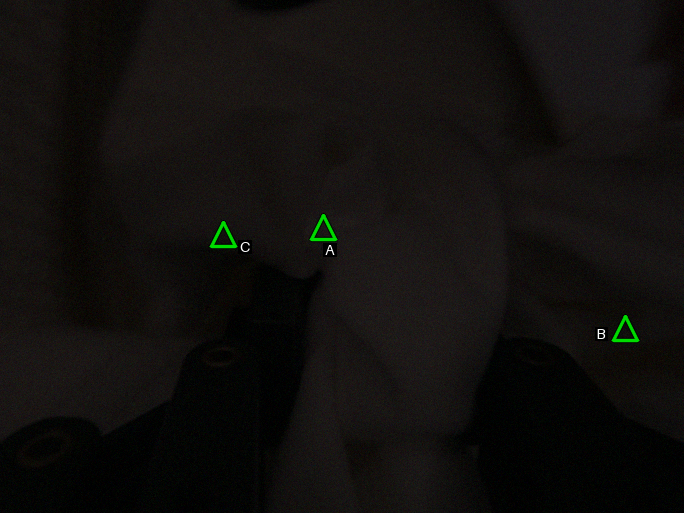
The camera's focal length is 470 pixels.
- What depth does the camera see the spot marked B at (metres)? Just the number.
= 0.12
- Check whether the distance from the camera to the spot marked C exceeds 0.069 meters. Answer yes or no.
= Yes.
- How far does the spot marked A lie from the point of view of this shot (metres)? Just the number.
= 0.08
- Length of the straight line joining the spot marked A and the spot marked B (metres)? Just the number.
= 0.08
